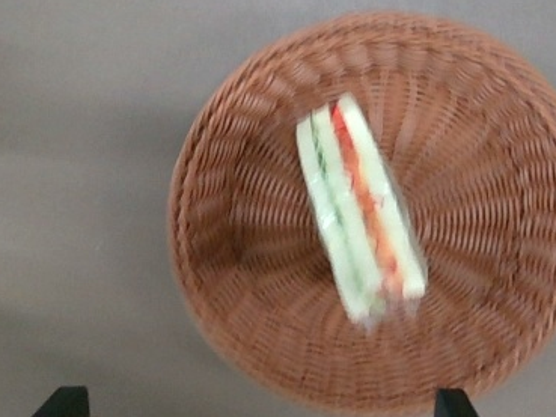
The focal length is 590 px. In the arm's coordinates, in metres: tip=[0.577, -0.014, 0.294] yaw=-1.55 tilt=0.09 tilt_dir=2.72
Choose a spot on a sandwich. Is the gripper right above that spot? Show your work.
Sandwich: at (360, 216)
Going straight down, the gripper lands at: (305, 189)
Gap right in the image ≈ 0.036 m
Gap up in the image ≈ 0.000 m
Image right, in the arm's axes = (cos(yaw), sin(yaw)) = (cos(-1.55), sin(-1.55)) = (0.021, -1.000)
Image up, in the arm's axes = (-sin(yaw), cos(yaw)) = (1.000, 0.021)
Move = gap right × image right + gap up × image up = 0.036 × (0.021, -1.000) + 0.000 × (1.000, 0.021) = (0.001, -0.036) m
Goal = tip + move = (0.577, -0.014) + (0.001, -0.036) = (0.578, -0.050) m
Distance to move = √(0.001² + (-0.036)²) = 0.036 m
Lined up (within 0.02 m)? 0.036 ≥ 0.02, so no
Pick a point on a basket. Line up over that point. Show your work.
Basket: at (501, 292)
Going straight down, the gripper lands at: (305, 189)
Gap right in the image ≈ 0.148 m
Gap up in the image ≈ -0.080 m
Image right, in the arm's axes = (cos(yaw), sin(yaw)) = (cos(-1.55), sin(-1.55)) = (0.021, -1.000)
Image up, in the arm's axes = (-sin(yaw), cos(yaw)) = (1.000, 0.021)
Move = gap right × image right + gap up × image up = 0.148 × (0.021, -1.000) + (-0.080) × (1.000, 0.021) = (-0.077, -0.150) m
Goal = tip + move = (0.577, -0.014) + (-0.077, -0.150) = (0.500, -0.164) m
Distance to move = √((-0.077)² + (-0.150)²) = 0.169 m
Lined up before moving (within 0.02 m)? 0.169 ≥ 0.02, so no
